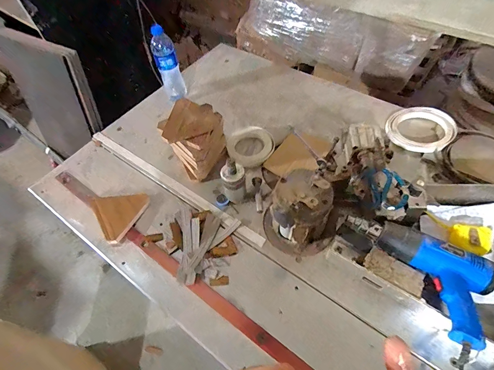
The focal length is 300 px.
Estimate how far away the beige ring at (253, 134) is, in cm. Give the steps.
Edge pixels: (226, 146), (275, 146)
Actual span ≈ 13.8 cm
Span in pixels = 275 - 226 = 49 px
Depth = focal length * actual span / span in pixels = 300 * 13.8 / 49 = 84.5 cm
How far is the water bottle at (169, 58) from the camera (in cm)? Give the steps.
Edge pixels: (154, 23), (179, 99)
Actual span ≈ 24.7 cm
Span in pixels = sqrt((179 - 154)^2 + (99 - 23)^2) = 80 px
Depth = focal length * actual span / span in pixels = 300 * 24.7 / 80 = 92.6 cm
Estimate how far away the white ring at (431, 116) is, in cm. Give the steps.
Edge pixels: (384, 130), (457, 130)
Actual span ≈ 20.8 cm
Span in pixels = 457 - 384 = 73 px
Depth = focal length * actual span / span in pixels = 300 * 20.8 / 73 = 85.5 cm
